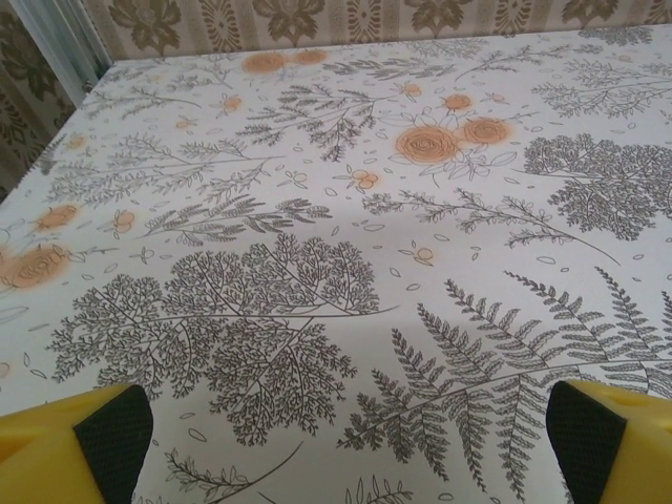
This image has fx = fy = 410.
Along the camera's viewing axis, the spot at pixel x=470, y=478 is 6 in out.
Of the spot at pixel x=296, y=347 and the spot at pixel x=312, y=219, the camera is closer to the spot at pixel x=296, y=347.
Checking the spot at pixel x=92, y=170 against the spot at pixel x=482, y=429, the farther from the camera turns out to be the spot at pixel x=92, y=170.
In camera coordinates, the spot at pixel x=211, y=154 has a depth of 11 in.
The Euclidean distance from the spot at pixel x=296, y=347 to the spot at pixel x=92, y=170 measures 8 in.
